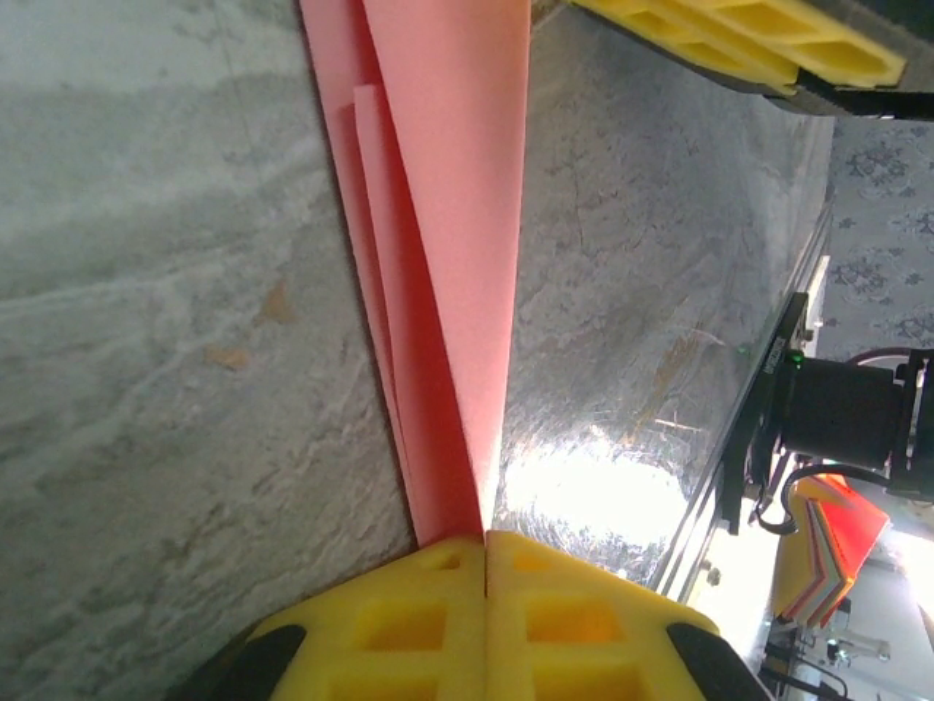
In the gripper frame, the vertical correction needed to align with the paper at column 423, row 79 is 0.072 m up.
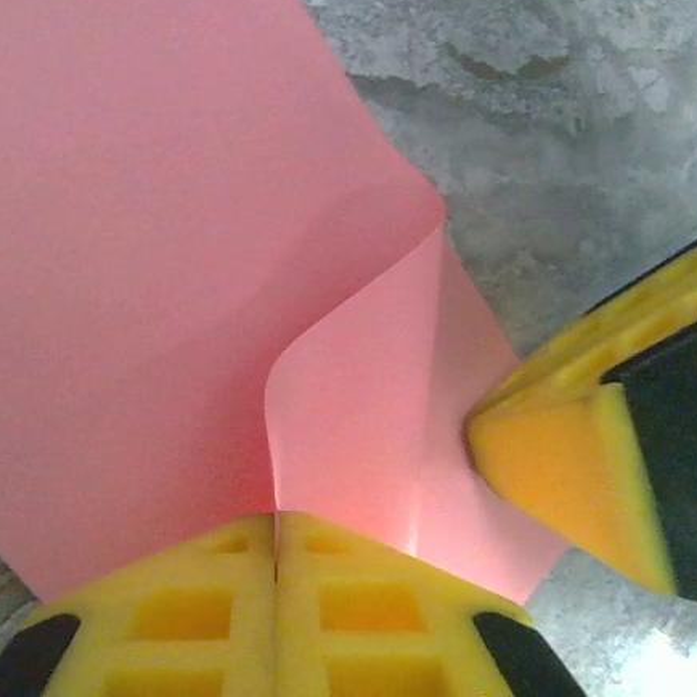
In the gripper frame, the vertical correction needed to align with the pink sheet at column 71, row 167 is 0.050 m up.
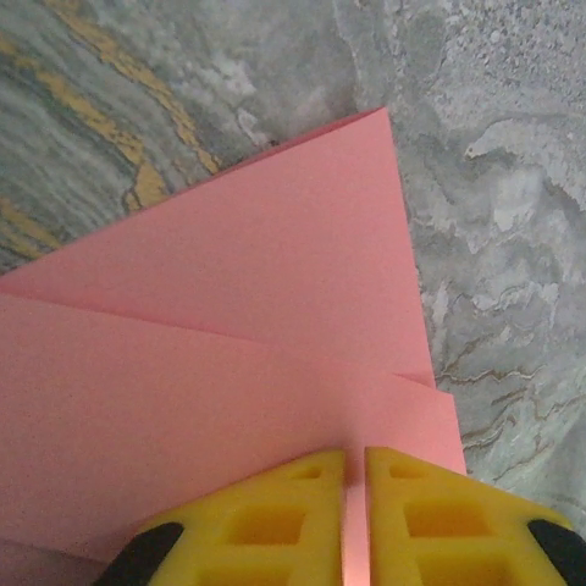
In the gripper frame, the vertical correction needed to align with the paper at column 286, row 253 is 0.046 m up.
